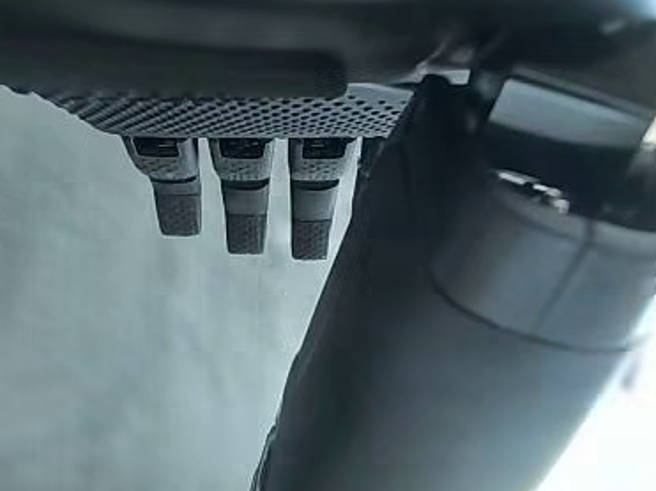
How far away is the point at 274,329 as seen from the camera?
1.192 meters

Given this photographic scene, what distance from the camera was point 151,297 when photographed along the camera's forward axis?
83.0cm

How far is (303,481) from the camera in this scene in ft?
0.245

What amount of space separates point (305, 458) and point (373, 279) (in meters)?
0.027

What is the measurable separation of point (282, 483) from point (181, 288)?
84.9 centimetres

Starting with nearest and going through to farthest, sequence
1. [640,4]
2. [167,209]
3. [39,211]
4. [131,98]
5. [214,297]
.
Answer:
[640,4]
[131,98]
[167,209]
[39,211]
[214,297]

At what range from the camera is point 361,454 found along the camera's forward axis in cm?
7.1

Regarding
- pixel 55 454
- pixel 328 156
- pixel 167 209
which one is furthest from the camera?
pixel 55 454

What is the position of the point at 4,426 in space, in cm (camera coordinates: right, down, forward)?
(-39.6, 22.2, 63.3)

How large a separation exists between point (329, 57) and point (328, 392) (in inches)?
1.65

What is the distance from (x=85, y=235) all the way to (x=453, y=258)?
2.402ft

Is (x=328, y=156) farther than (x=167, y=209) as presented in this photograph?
No

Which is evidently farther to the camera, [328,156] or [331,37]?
[328,156]

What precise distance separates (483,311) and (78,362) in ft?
2.515

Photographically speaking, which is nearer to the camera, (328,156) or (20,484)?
(328,156)

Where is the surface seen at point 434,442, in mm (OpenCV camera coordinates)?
(13, 24, 68)

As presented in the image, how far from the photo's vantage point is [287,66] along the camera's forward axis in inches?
2.42

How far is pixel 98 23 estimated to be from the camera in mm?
60

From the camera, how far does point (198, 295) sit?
0.934m

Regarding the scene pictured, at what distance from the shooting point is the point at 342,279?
0.239 feet

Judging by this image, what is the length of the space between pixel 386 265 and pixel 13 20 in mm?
53

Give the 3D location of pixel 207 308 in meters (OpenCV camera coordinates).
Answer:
(-0.220, 0.115, 0.966)

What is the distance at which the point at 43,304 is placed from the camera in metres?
0.662
